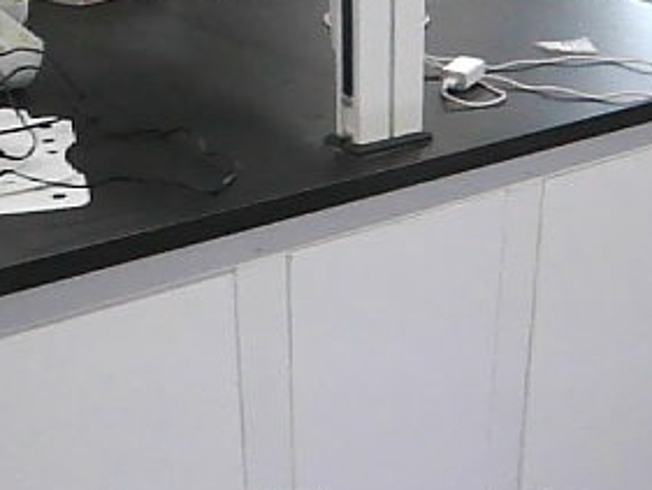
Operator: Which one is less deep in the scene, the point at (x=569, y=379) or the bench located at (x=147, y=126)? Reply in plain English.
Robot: Comparing the point at (x=569, y=379) with the bench located at (x=147, y=126), the nearer to the camera is the bench located at (x=147, y=126).
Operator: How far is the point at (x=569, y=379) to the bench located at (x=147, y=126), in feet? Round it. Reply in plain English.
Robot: A straight line from the point at (x=569, y=379) to the bench located at (x=147, y=126) would be 2 ft long.
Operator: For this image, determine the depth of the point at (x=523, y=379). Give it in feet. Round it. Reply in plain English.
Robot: The picture puts the point at (x=523, y=379) at a depth of 5 ft.
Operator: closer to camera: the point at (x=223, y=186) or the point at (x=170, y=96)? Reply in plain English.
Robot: Between the point at (x=223, y=186) and the point at (x=170, y=96), the one more in the foreground is the point at (x=223, y=186).
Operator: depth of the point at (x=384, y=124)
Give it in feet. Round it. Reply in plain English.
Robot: The point at (x=384, y=124) appears at a camera distance of 4 ft.
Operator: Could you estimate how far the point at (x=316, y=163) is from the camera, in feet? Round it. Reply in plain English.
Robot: From where the picture was taken, the point at (x=316, y=163) is about 4 ft away.
